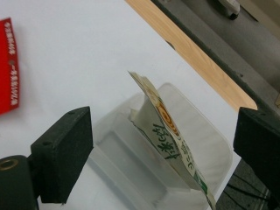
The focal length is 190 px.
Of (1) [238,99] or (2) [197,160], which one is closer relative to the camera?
(2) [197,160]

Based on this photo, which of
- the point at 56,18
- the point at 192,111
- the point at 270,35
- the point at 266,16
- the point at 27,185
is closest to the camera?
the point at 27,185

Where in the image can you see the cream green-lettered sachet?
[167,135]

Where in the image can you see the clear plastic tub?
(206, 144)

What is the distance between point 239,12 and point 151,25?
170.4cm

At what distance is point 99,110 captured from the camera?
0.962ft

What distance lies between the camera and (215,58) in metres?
1.353

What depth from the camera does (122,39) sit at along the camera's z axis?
36.7 centimetres

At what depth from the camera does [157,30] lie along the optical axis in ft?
1.422

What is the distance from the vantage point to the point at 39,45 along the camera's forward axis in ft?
1.012

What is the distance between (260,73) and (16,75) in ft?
5.347

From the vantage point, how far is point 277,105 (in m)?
1.327

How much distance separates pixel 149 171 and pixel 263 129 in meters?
0.222

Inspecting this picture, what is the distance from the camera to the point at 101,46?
0.345 m

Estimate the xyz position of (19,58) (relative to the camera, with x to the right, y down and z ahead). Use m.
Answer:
(-0.181, -0.071, 0.291)

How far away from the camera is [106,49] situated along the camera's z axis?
0.346 m

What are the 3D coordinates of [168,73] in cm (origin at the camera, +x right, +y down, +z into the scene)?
(5.5, -6.0, 36.6)

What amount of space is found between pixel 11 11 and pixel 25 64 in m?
0.109

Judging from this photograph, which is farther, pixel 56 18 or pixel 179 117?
pixel 56 18
